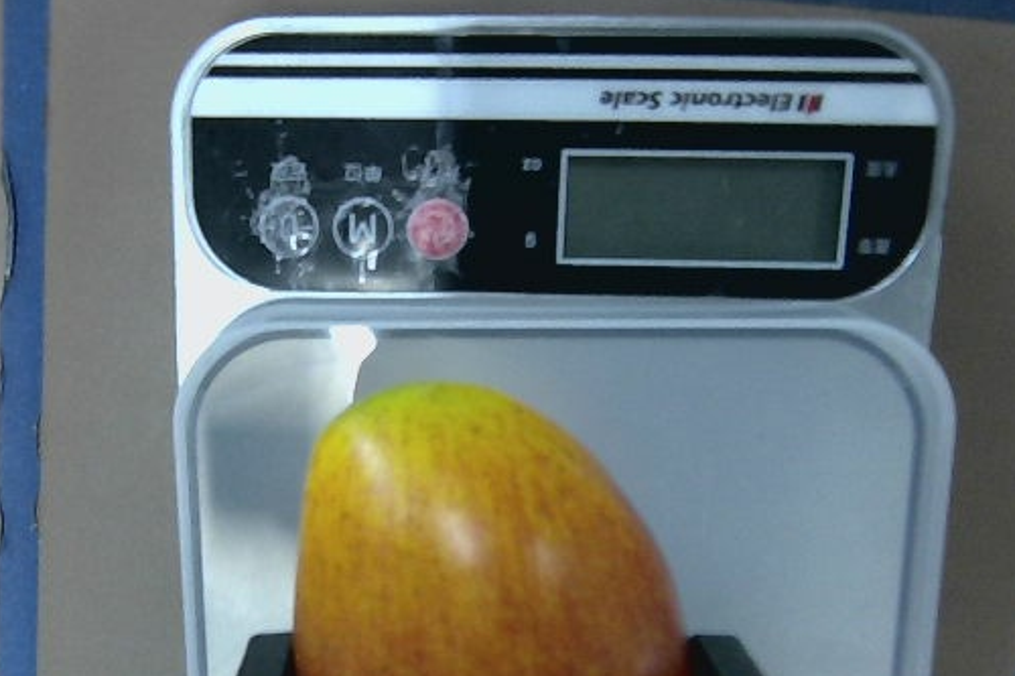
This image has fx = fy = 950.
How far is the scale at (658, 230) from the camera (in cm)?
18.5
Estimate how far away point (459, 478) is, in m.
0.136
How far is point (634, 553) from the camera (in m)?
0.141
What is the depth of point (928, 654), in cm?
19.9
